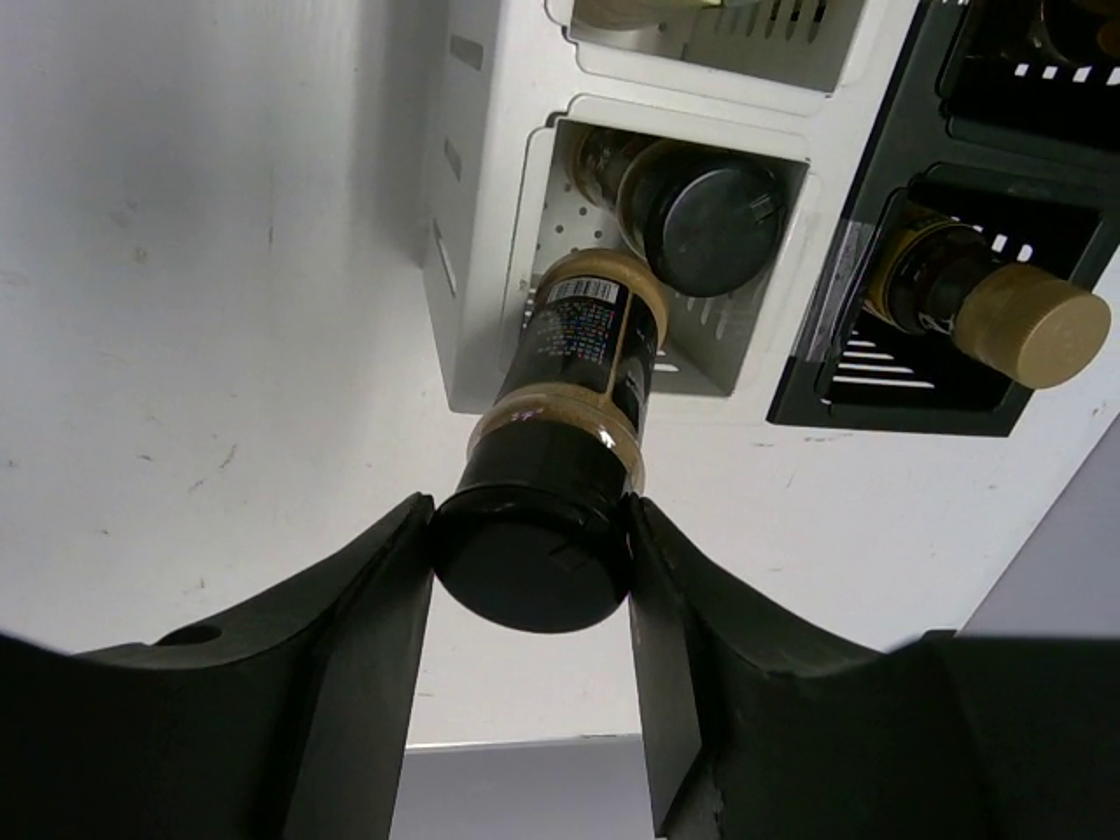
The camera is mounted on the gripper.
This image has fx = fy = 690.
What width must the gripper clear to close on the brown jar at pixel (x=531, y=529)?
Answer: 3.6 cm
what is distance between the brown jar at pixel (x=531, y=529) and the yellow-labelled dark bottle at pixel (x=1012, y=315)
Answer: 14.2 cm
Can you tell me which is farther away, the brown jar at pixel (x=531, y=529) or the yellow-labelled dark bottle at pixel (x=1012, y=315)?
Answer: the yellow-labelled dark bottle
